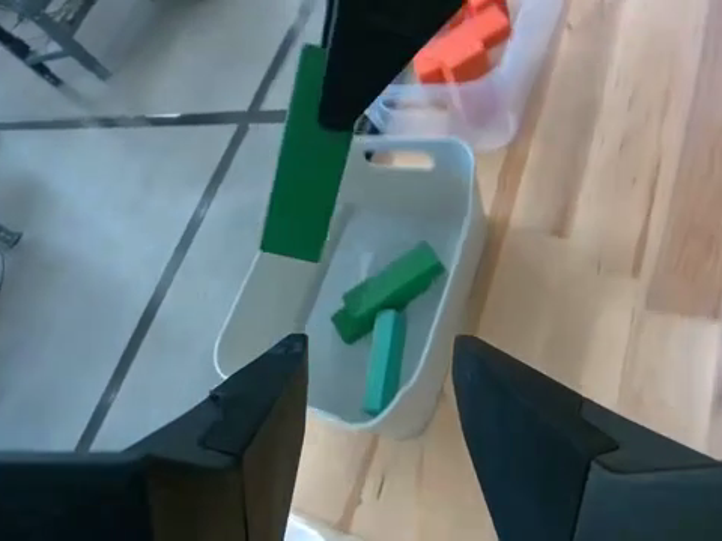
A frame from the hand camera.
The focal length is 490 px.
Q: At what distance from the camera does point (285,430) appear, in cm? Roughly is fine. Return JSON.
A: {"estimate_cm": 8}
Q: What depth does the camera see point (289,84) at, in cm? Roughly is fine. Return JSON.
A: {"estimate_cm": 223}
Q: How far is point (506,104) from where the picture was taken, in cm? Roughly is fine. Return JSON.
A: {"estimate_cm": 38}
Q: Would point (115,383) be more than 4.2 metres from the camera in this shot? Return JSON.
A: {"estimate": false}
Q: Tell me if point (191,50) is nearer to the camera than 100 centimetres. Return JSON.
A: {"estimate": false}
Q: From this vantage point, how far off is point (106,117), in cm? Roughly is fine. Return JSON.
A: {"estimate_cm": 291}
